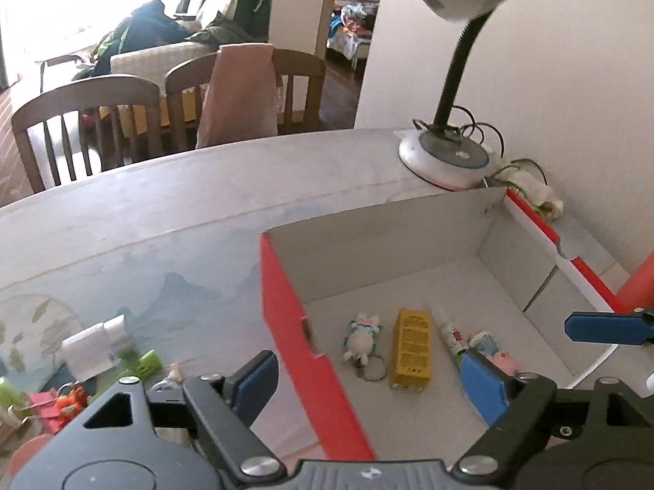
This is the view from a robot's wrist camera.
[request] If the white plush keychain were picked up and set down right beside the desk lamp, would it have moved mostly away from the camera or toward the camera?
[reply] away from the camera
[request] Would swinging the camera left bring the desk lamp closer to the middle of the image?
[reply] no
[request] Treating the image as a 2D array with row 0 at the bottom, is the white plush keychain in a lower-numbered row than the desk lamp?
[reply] yes
